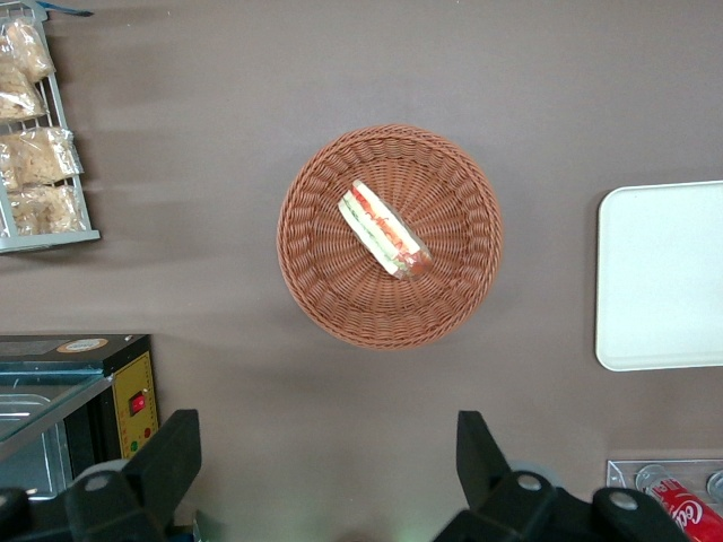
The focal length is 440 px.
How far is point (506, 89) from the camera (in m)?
0.586
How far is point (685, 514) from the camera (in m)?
0.588
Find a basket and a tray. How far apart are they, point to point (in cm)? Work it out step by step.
Basket: pixel (418, 172), depth: about 59.6 cm
Tray: pixel (661, 237), depth: about 60.9 cm
Gap in the image plane: about 35.3 cm
Depth gap = 60.9 - 59.6 = 1.3 cm
Total distance = sqrt(gap in the image plane^2 + depth gap^2) = sqrt(35.3^2 + 1.3^2) = 35.3 cm
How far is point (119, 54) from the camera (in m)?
0.597
